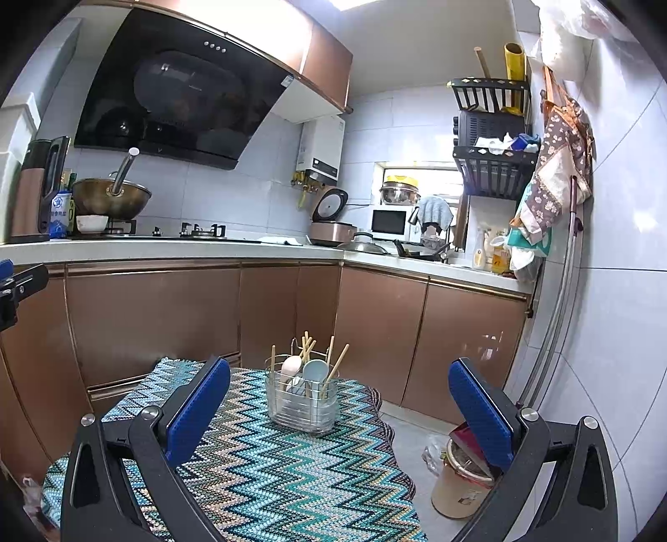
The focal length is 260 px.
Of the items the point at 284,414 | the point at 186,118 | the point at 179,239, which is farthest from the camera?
the point at 186,118

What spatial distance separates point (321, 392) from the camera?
44.3 cm

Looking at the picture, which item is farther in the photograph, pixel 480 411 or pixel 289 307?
pixel 289 307

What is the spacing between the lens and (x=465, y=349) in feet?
3.215

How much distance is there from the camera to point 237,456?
1.142ft

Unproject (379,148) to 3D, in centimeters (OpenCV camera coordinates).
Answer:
(30.1, -101.8, 172.2)

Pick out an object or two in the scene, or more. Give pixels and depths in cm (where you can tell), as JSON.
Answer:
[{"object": "zigzag-patterned cloth", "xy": [266, 470], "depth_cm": 33.1}, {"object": "white spoon", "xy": [289, 367], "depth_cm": 46.3}, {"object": "clear utensil holder", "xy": [301, 400]}, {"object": "white counter", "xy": [174, 248], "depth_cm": 58.3}, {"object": "pale blue spoon", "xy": [314, 370], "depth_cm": 46.6}, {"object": "bin", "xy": [457, 487]}]

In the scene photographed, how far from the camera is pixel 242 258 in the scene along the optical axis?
0.795 m

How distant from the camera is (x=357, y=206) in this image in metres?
1.844

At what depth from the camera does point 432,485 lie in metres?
0.728

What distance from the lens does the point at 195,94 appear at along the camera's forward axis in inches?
26.75

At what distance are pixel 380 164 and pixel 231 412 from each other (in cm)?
182.4

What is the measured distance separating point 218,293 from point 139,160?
0.790 m

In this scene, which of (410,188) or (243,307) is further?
(410,188)

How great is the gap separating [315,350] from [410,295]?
0.530 metres

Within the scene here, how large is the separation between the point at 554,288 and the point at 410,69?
5.555ft

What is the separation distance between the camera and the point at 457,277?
98.6 centimetres

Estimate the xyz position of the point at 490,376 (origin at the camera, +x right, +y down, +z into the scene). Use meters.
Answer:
(0.651, 0.398, 0.919)
